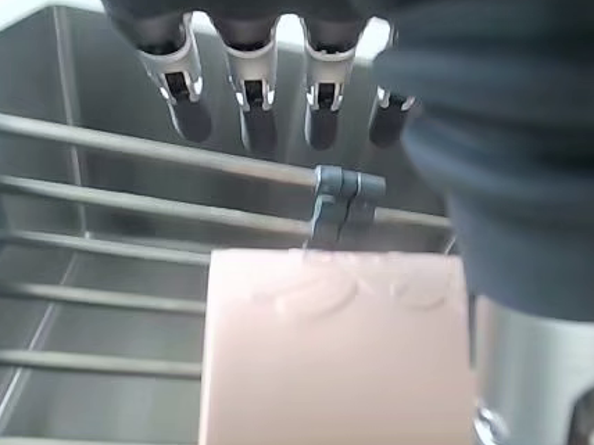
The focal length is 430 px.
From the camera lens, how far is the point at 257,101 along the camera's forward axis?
16.2 cm

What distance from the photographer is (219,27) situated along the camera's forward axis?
119mm

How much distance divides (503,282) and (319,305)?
0.06m

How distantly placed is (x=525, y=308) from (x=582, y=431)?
0.069ft

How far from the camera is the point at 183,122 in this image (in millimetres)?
167

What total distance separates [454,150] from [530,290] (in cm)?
1.9

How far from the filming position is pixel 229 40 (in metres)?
0.13

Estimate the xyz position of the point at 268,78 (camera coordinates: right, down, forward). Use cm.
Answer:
(-1.1, -5.2, 15.6)

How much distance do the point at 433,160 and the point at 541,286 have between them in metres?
0.02

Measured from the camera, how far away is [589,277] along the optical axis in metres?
0.05

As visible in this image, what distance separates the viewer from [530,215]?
0.04m

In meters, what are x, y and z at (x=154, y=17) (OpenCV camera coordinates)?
(-0.032, -0.045, 0.098)

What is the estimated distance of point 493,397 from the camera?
2.40 inches

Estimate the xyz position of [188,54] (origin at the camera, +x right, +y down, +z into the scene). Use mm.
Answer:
(-35, -53, 141)

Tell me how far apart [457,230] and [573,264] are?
0.049 feet

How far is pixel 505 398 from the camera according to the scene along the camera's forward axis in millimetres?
59

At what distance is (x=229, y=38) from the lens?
12.9 cm
